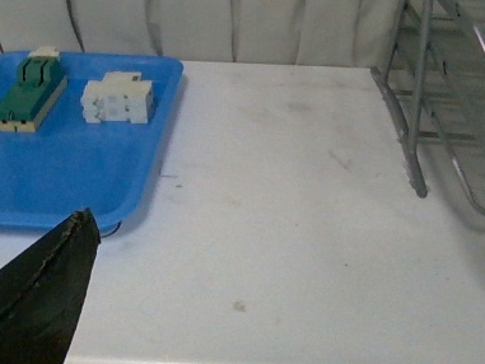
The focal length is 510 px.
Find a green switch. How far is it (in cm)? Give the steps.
Pixel: (27, 93)
Endpoints: (14, 83), (53, 104)
Apparent span = √((53 - 14)² + (104 - 83)²) = 44 px
Physical span ≈ 5.4 cm
Depth = focal length · physical span / apparent span = 510 · 5.4 / 44 = 62.6 cm
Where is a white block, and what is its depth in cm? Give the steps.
Pixel: (119, 101)
Endpoints: (82, 98), (152, 98)
Apparent span = 152 - 82 = 70 px
Physical span ≈ 8.1 cm
Depth = focal length · physical span / apparent span = 510 · 8.1 / 70 = 59.0 cm
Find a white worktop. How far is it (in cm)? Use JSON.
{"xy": [275, 218], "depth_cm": 47.8}
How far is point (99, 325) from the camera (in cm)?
37.5
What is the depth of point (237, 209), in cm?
48.8
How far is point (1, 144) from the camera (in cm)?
56.6
